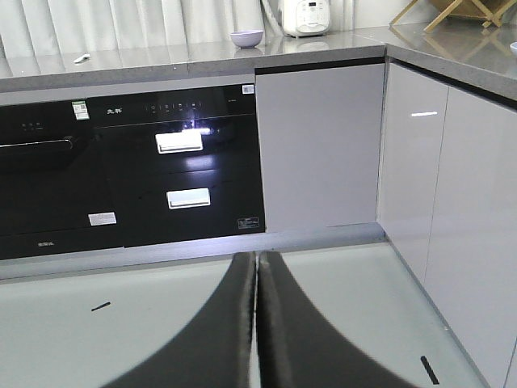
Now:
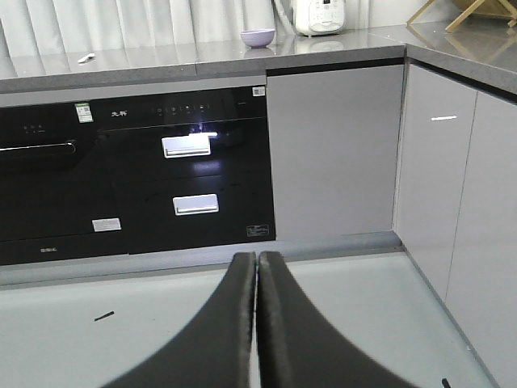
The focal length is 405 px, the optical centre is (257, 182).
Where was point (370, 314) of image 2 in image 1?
[355, 299]
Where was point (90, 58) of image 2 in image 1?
[85, 58]
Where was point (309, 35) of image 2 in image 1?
[296, 36]
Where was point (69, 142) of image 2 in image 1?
[67, 139]
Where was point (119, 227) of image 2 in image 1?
[114, 221]
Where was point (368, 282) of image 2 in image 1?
[354, 271]
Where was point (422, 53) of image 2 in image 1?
[400, 52]
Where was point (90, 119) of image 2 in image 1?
[86, 116]
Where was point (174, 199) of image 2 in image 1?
[168, 193]
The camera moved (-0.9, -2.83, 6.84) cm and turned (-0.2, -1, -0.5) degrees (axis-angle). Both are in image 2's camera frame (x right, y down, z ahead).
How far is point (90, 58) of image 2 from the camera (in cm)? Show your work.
In image 1: (85, 58)
Lens distortion: small
Without the rotation = (85, 58) rotated by (0.2, 1, 0.5) degrees = (94, 56)
Parallax in x = 94 - 90 = 4 px, too small to triangulate
Depth by eye ≈ 160.8 cm
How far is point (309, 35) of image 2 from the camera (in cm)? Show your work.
In image 1: (296, 36)
Lens distortion: small
Without the rotation = (296, 36) rotated by (0.2, 1, 0.5) degrees = (304, 35)
Parallax in x = 304 - 309 = -5 px, too small to triangulate
Depth by eye ≈ 173.2 cm
